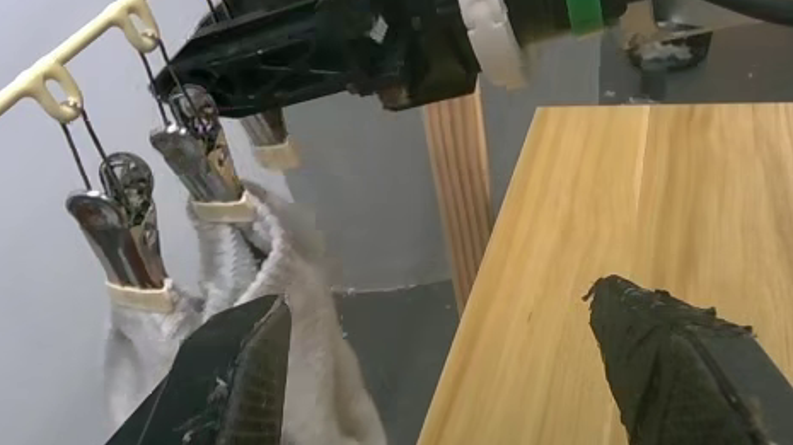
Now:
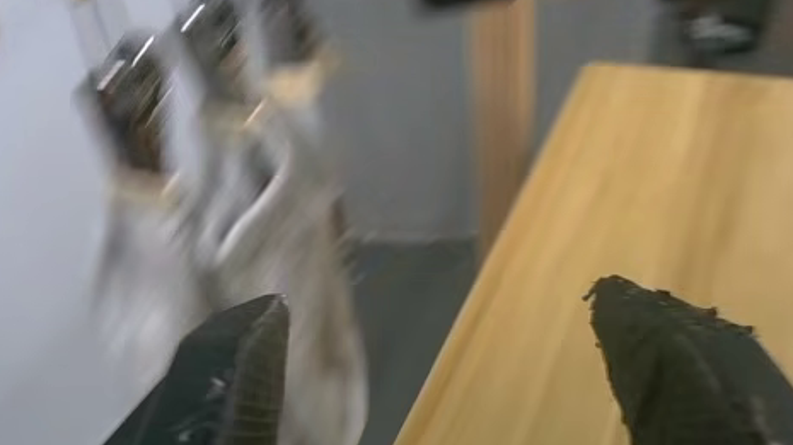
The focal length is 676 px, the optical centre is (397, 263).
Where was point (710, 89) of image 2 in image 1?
[657, 120]
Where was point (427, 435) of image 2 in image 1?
out of view
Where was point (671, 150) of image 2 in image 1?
[627, 184]
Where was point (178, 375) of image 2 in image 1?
on the gripper
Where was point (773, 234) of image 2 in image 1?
[735, 257]
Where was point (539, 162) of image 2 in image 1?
[503, 209]
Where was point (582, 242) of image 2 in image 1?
[553, 285]
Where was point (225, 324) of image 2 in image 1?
on the gripper
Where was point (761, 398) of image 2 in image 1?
on the gripper
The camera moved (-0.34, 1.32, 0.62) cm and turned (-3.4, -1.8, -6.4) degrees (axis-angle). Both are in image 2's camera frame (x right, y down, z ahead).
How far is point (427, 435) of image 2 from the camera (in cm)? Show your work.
Same point in image 1: out of view, so can't triangulate
Depth ~ 35.3 cm
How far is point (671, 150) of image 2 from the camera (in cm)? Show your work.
Same point in image 1: (627, 184)
Lens distortion: small
Corrected for the turn = (627, 184) rotated by (3.4, 1.8, 6.4) degrees = (663, 170)
Parallax in y = 170 - 150 = 20 px
Pixels from centre = 170 - 263 = -93 px
Depth = (focal length * move down - pixels from centre * move ahead) / parallax = (676 * 1.32 - (-93) * 0.62) / 20 = (892.32 - (-57.66)) / 20 = 949.98 / 20 = 47.5 cm
